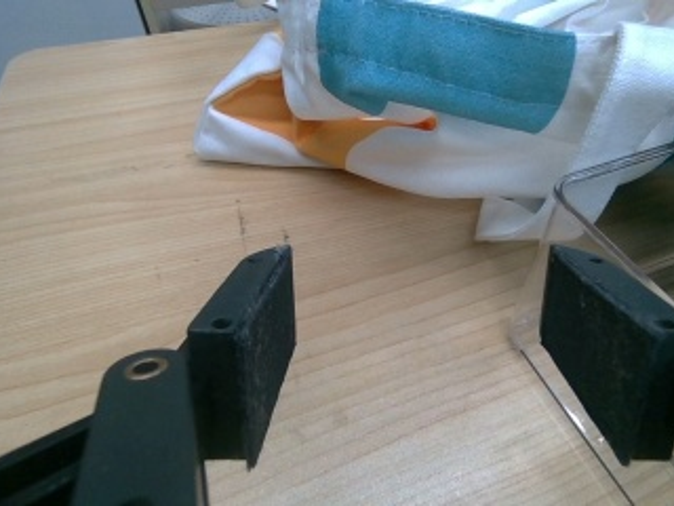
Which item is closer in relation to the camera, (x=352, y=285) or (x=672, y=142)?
(x=672, y=142)

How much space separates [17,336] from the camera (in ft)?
0.68

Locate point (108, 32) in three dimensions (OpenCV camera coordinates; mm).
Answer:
(-594, -575, 1235)

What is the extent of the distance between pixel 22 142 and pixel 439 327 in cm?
29.6

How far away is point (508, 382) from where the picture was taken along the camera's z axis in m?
0.18

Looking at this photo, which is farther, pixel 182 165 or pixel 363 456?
pixel 182 165

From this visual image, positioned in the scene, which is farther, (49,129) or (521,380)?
(49,129)

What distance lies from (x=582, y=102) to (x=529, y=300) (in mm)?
74

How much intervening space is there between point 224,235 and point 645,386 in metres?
0.21

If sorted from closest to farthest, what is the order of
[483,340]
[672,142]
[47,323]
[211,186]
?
[672,142], [483,340], [47,323], [211,186]

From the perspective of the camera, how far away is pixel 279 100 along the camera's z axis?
10.56 inches

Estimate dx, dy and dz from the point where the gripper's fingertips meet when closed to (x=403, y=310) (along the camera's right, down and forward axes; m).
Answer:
(0.012, 0.018, 0.091)

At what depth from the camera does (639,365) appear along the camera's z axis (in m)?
0.07

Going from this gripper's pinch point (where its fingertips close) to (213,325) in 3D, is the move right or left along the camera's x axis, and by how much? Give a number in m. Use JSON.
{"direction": "left", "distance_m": 0.037}

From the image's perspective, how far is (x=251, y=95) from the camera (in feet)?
0.88

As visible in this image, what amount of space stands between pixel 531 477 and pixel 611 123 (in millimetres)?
120

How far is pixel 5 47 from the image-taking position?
46.44 inches

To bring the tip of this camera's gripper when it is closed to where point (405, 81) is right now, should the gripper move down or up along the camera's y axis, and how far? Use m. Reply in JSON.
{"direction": "up", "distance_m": 0.069}

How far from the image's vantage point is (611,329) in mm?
75

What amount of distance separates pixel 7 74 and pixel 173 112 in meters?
0.17

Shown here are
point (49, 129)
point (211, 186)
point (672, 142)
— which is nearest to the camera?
point (672, 142)

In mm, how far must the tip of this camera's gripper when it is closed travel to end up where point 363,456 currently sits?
82

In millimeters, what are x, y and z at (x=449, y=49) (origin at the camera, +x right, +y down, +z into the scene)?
(38, -69, 152)

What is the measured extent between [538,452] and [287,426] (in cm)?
9.1

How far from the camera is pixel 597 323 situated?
7.9 centimetres

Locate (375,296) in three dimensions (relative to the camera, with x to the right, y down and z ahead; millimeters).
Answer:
(18, 20, 210)

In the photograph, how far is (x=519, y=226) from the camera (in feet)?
0.63
